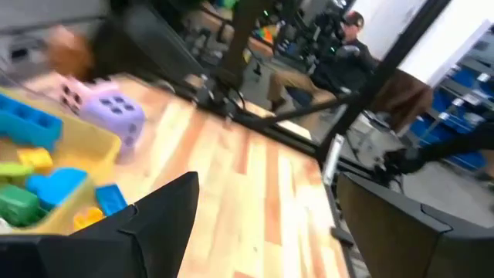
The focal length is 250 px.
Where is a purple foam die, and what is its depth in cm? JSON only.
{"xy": [110, 111], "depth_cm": 41.0}
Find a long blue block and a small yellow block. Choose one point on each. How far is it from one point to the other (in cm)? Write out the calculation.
Long blue block: at (32, 127), depth ~ 35.6 cm
Small yellow block: at (35, 157), depth ~ 35.7 cm
Offset in the image plane ~ 4.5 cm
Depth offset = 35.7 - 35.6 = 0.1 cm
Total distance = sqrt(offset in the image plane**2 + depth offset**2) = sqrt(4.5**2 + 0.1**2) = 4.5 cm
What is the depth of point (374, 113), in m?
3.273
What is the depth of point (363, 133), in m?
3.495
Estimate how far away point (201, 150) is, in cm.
58.1
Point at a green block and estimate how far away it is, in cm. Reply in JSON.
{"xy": [19, 203], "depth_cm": 27.5}
